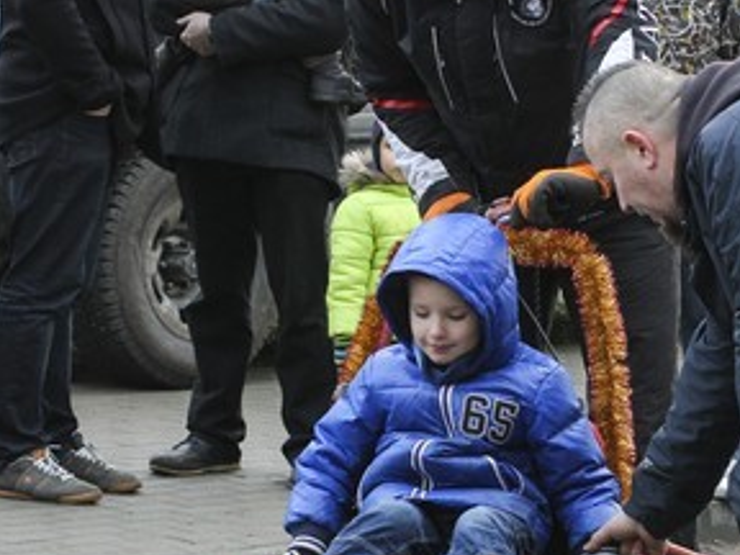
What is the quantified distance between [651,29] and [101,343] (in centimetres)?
947

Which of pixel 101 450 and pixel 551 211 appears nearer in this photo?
pixel 551 211

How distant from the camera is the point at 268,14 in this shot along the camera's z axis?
1778 centimetres

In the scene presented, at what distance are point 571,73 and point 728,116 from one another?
3.55 m

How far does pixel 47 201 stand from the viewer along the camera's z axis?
691 inches

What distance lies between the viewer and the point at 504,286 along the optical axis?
38.7 ft

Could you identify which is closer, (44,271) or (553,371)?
(553,371)

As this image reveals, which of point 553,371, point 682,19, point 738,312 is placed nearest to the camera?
point 738,312

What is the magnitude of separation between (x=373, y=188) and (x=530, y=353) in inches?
245

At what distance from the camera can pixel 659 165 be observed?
9.94 metres

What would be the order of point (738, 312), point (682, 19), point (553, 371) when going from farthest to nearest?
1. point (682, 19)
2. point (553, 371)
3. point (738, 312)

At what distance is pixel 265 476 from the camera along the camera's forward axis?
1903 centimetres

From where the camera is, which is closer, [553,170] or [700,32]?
[553,170]

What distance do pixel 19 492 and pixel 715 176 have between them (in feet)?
27.8

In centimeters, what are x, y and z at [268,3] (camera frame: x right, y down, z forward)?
(-33, -89, 1787)

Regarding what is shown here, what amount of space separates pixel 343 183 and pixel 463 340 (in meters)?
7.01

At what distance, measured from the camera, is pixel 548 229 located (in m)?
13.0

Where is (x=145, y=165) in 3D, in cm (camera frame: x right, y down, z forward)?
(-89, -44, 2170)

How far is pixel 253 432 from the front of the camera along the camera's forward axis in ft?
68.9

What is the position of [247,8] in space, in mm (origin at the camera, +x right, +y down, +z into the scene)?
(-398, -876, 17854)

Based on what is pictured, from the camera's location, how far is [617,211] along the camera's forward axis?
13.2 meters

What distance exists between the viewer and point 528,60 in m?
13.2

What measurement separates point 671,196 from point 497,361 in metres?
1.98
